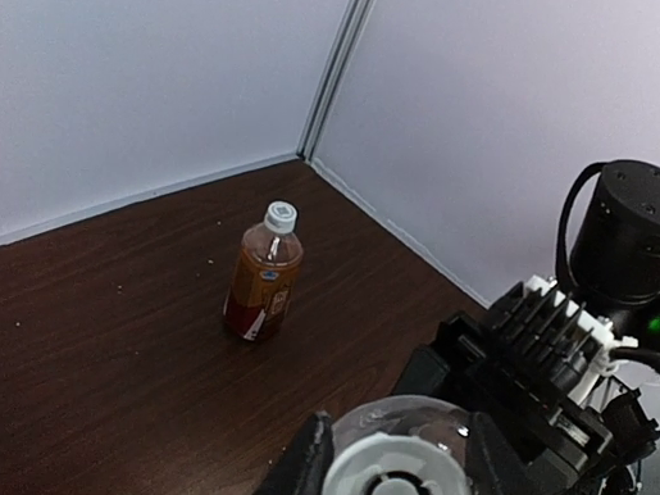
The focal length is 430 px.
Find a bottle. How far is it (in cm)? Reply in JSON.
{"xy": [268, 267], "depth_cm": 42.6}
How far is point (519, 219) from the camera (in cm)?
70.5
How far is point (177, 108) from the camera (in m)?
0.588
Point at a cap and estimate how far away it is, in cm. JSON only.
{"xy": [282, 216], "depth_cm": 41.7}
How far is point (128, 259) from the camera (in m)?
0.503
